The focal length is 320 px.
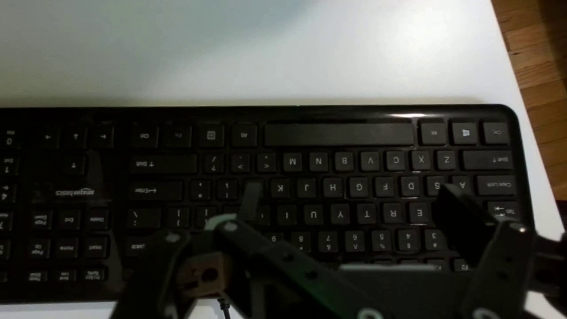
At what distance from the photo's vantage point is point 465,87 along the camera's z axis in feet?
0.865

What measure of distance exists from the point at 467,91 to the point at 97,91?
29.6 centimetres

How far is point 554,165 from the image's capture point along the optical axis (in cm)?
103.2

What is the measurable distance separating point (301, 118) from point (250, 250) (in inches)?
6.29

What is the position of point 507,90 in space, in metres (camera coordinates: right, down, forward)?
(0.180, -0.057, 0.264)

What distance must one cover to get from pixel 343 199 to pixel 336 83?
0.309 ft

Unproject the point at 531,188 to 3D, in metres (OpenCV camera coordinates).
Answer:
(0.194, 0.022, 0.257)

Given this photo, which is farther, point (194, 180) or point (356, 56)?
point (356, 56)

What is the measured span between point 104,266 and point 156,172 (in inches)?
2.84

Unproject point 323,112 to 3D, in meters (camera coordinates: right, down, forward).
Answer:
(0.028, -0.036, 0.245)

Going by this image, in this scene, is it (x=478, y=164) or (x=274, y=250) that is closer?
(x=274, y=250)

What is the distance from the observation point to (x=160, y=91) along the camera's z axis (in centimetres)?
25.8

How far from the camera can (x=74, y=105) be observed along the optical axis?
0.837 feet

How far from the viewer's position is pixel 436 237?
229 millimetres

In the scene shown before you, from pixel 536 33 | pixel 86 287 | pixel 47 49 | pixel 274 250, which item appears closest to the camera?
pixel 274 250

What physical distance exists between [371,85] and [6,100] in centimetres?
28.9

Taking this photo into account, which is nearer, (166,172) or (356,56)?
(166,172)

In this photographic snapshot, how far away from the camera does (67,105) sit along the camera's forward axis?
10.03 inches

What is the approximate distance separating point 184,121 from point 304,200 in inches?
4.20

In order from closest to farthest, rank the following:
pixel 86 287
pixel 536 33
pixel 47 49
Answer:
pixel 86 287, pixel 47 49, pixel 536 33

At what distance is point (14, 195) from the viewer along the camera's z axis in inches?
9.02

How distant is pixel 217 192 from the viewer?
232 mm

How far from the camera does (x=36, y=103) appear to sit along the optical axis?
0.255 m
